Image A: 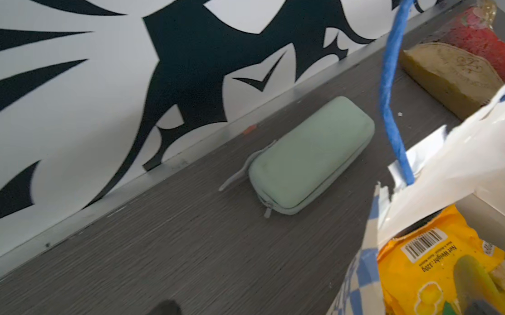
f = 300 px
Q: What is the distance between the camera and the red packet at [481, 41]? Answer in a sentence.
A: The z-distance from the camera to the red packet at [481, 41] is 15.8 inches.
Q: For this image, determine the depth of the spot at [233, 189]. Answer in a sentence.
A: The spot at [233, 189] lies at roughly 15.6 inches from the camera.
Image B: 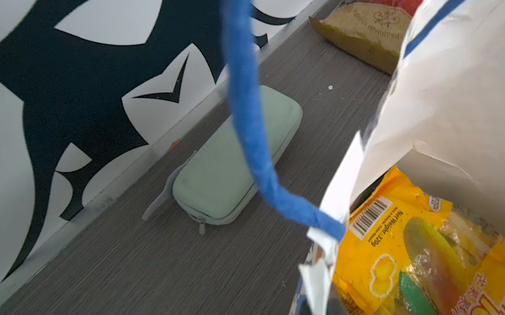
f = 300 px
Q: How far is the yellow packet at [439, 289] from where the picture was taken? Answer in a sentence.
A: Measured from the camera, the yellow packet at [439, 289] is 9.4 inches away.
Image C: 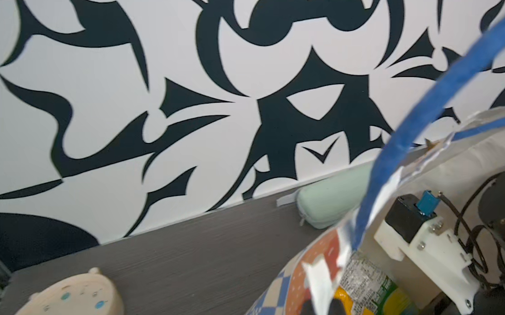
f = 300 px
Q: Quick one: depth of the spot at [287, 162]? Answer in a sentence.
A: Looking through the camera, the spot at [287, 162] is about 24.8 inches away.
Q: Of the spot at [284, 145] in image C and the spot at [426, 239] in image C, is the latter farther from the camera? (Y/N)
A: N.
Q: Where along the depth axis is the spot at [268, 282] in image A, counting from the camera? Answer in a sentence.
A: In camera coordinates, the spot at [268, 282] in image A has a depth of 13.7 inches.
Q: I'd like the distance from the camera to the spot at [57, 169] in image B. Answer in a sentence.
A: The spot at [57, 169] in image B lies at roughly 14.7 inches from the camera.
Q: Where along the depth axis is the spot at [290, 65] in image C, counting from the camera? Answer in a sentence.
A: The distance between the camera and the spot at [290, 65] in image C comes out to 21.4 inches.
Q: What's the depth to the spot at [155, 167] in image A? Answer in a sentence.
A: The camera is separated from the spot at [155, 167] in image A by 17.2 inches.
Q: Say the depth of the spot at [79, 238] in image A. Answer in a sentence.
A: The spot at [79, 238] in image A is at a depth of 15.0 inches.
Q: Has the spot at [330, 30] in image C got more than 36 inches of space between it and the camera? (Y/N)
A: N.
